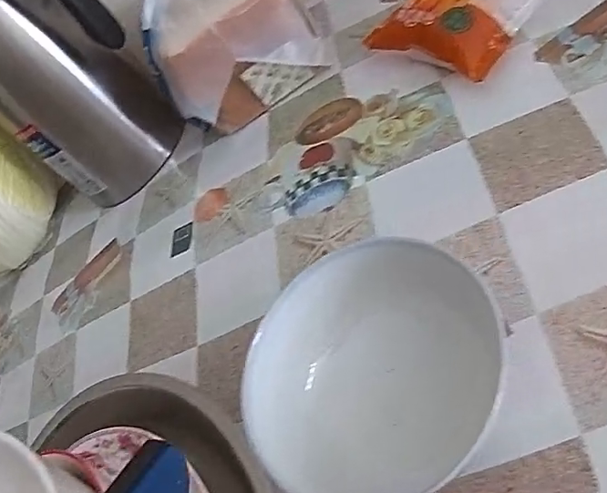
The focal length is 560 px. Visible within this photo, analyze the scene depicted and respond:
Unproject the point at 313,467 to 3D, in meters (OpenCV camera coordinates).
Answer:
(0.002, 0.092, 0.222)

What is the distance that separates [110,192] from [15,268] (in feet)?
0.512

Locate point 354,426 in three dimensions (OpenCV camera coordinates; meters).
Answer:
(0.022, 0.081, 0.243)

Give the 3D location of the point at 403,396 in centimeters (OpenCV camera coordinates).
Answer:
(4.4, 6.7, 24.1)

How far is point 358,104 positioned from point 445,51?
7.5cm

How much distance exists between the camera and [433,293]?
230 mm

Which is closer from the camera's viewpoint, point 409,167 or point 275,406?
point 275,406

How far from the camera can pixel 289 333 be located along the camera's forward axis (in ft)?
0.828

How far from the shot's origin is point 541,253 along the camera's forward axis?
25.3 cm

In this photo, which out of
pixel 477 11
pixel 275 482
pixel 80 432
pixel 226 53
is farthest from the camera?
pixel 226 53

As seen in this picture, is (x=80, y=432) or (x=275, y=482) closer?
(x=275, y=482)

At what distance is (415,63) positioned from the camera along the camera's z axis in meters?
0.378

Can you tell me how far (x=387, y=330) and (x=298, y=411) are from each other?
2.15 inches

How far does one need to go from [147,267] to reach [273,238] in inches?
4.72

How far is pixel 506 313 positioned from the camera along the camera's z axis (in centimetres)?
24.8

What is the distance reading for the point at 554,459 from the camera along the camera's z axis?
0.202 meters

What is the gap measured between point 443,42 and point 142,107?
0.268m

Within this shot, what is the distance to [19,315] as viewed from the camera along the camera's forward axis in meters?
0.512

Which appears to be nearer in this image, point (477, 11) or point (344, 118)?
point (477, 11)

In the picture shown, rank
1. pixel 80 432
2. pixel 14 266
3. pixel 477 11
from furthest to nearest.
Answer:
pixel 14 266 > pixel 477 11 > pixel 80 432

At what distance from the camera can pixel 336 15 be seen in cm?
47.0

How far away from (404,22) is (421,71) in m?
0.038

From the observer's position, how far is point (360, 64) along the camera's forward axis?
41.1cm
